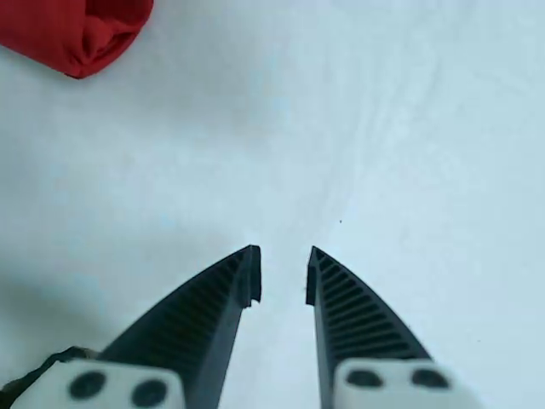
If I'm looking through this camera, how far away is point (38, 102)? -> Roughly 16.3 centimetres from the viewpoint.
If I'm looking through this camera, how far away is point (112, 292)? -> Roughly 20.2 centimetres from the viewpoint.
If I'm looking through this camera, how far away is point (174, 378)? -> Roughly 7.5 centimetres from the viewpoint.
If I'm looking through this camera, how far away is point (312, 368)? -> Roughly 21.9 centimetres from the viewpoint.
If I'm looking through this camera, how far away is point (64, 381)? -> Roughly 7.3 centimetres from the viewpoint.
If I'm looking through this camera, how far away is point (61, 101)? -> Roughly 16.3 centimetres from the viewpoint.
